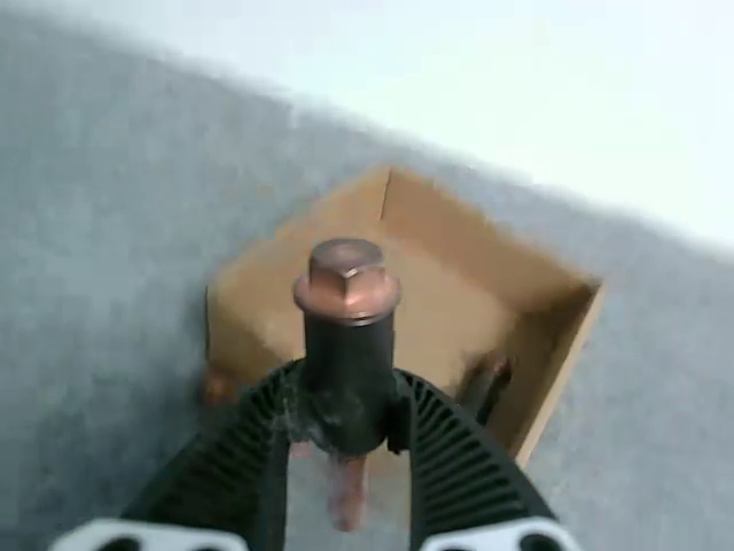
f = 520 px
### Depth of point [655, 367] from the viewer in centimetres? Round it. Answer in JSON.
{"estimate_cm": 33}

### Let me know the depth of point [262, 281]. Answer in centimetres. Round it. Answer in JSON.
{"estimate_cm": 26}

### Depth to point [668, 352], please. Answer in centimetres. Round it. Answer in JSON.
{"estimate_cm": 34}

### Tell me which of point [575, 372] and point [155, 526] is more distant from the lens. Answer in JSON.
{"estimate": "point [575, 372]"}

